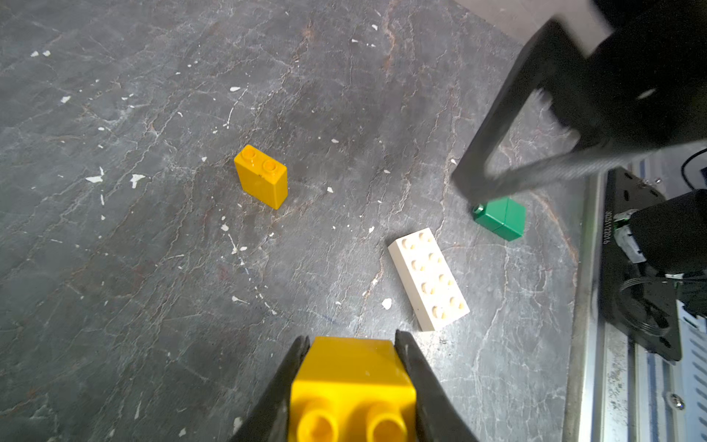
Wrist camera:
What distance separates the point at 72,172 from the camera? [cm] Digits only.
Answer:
16.9
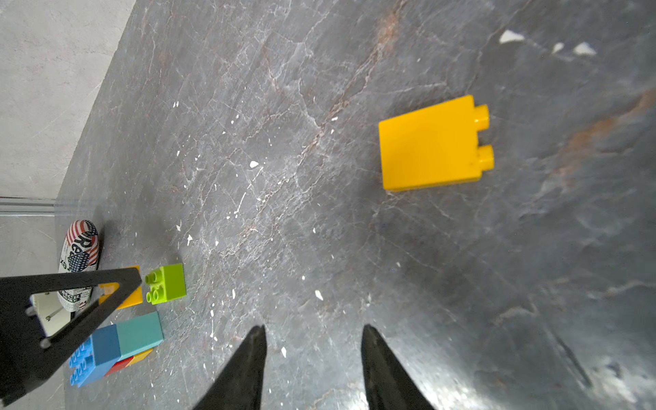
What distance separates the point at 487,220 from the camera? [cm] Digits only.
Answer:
10.0
